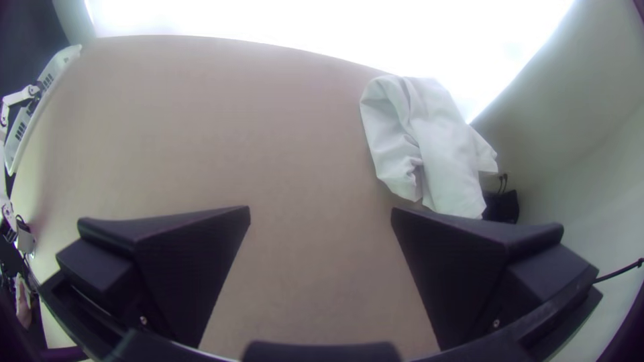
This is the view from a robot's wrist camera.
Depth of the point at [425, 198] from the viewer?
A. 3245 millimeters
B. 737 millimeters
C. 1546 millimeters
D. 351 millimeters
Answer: D
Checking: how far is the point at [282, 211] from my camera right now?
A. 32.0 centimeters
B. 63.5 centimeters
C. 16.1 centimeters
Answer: A
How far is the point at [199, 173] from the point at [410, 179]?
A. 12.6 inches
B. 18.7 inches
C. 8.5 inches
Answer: A
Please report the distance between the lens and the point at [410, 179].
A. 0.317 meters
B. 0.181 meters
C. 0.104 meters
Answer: A
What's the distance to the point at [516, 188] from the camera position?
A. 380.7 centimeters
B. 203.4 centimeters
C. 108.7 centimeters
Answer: C
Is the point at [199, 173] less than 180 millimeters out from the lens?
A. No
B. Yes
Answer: A
